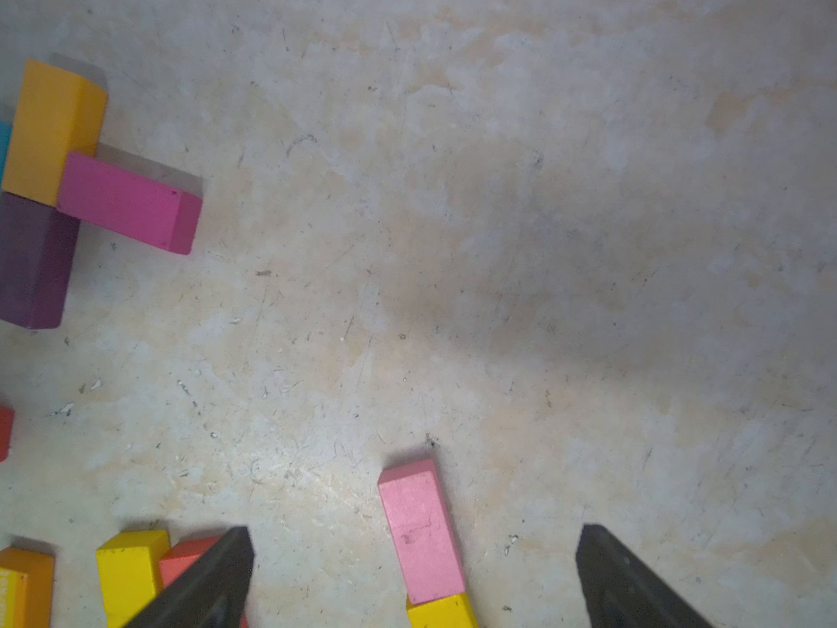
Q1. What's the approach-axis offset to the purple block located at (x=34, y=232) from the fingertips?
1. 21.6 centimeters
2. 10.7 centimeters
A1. 2.

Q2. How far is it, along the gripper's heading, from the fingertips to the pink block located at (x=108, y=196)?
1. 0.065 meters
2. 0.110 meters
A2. 2.

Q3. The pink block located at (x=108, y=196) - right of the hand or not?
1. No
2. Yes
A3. 1.

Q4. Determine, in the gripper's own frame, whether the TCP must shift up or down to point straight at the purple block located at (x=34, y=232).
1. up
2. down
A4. 1.

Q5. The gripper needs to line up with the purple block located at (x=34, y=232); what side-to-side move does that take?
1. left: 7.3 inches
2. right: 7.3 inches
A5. 1.

